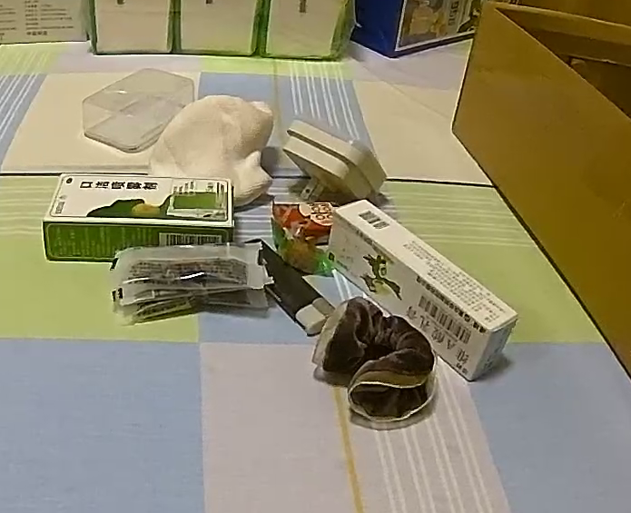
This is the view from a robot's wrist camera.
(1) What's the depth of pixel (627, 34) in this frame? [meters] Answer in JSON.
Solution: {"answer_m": 0.570}
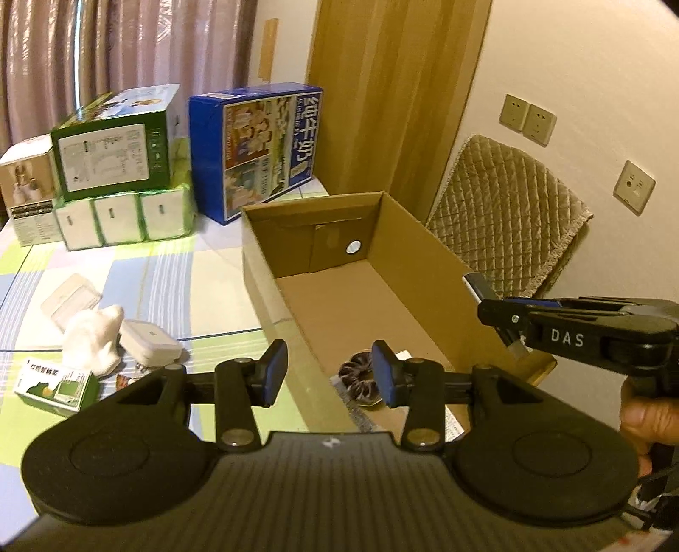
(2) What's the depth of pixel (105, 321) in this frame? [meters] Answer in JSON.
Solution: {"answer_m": 0.302}
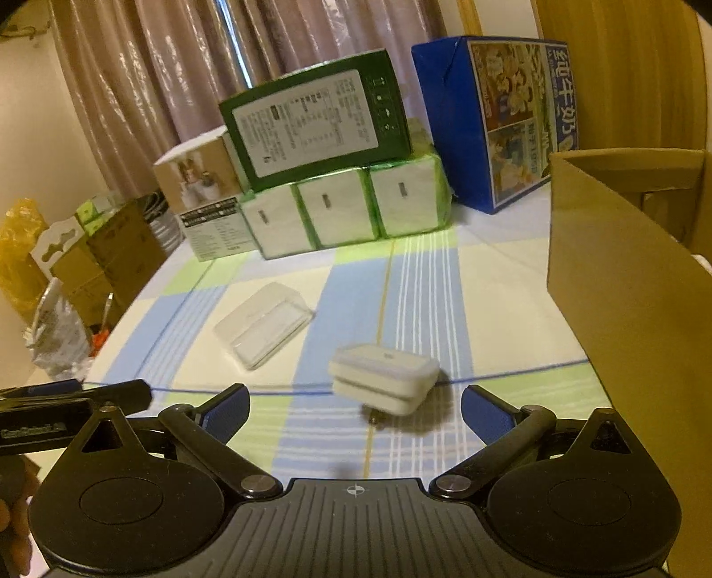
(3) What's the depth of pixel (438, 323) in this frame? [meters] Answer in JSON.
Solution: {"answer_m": 0.282}
